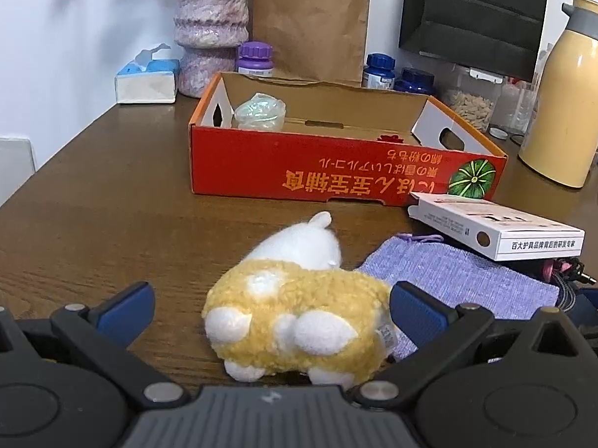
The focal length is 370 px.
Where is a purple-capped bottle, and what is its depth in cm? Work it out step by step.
Location: (254, 59)
Endpoints: (237, 56), (272, 60)
Apparent size = √((272 − 237)² + (60 − 56)²) = 35 px
True size ≈ 5.7 cm
Distance = focal length × true size ÷ apparent size = 370 × 5.7 ÷ 35 = 60.3 cm
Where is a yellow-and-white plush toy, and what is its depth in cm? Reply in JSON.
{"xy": [284, 311], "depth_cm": 15.8}
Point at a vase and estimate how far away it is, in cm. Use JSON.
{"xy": [210, 19], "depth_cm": 53.2}
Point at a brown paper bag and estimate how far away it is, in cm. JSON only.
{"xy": [309, 5], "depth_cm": 56.6}
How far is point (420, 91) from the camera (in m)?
0.628
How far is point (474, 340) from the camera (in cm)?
7.6
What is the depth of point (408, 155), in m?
0.327
